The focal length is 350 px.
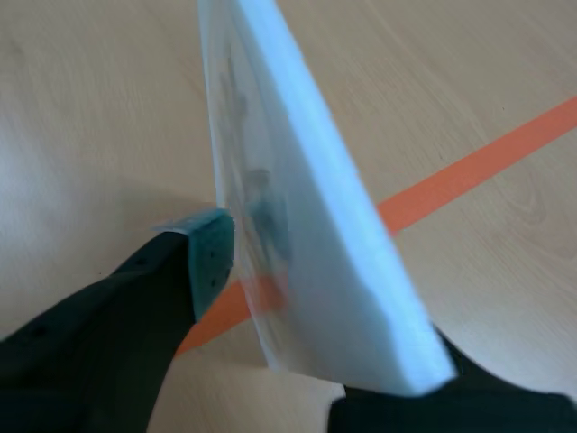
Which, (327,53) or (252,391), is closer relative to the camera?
(252,391)

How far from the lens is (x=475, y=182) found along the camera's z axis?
0.222 metres

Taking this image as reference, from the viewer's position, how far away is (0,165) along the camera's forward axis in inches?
7.69

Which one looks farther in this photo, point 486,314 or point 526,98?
point 526,98

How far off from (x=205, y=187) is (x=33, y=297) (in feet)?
0.328

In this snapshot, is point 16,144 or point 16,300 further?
point 16,144

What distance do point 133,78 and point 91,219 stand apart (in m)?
0.100

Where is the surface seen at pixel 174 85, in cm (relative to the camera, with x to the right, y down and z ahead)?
(-7.8, -8.5, 23.0)

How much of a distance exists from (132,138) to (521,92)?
0.274m

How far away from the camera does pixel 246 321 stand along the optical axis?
175mm

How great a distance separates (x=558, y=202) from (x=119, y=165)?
0.271 metres

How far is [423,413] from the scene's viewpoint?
0.147 ft

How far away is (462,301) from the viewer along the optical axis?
0.191 meters

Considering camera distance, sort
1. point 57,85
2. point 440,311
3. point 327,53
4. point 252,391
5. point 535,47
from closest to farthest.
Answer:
1. point 252,391
2. point 440,311
3. point 57,85
4. point 327,53
5. point 535,47

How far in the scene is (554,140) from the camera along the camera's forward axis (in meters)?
0.243

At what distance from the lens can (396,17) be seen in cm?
27.7

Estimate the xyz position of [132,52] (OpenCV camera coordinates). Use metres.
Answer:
(-0.110, -0.110, 0.237)

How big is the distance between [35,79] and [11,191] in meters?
0.080

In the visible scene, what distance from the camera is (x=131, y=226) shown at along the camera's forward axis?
0.189 meters

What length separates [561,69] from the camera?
272 millimetres

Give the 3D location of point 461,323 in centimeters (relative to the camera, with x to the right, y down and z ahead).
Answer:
(8.9, 5.8, 18.6)

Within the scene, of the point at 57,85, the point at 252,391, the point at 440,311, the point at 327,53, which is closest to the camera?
the point at 252,391

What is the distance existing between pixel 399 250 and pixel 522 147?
0.122 metres
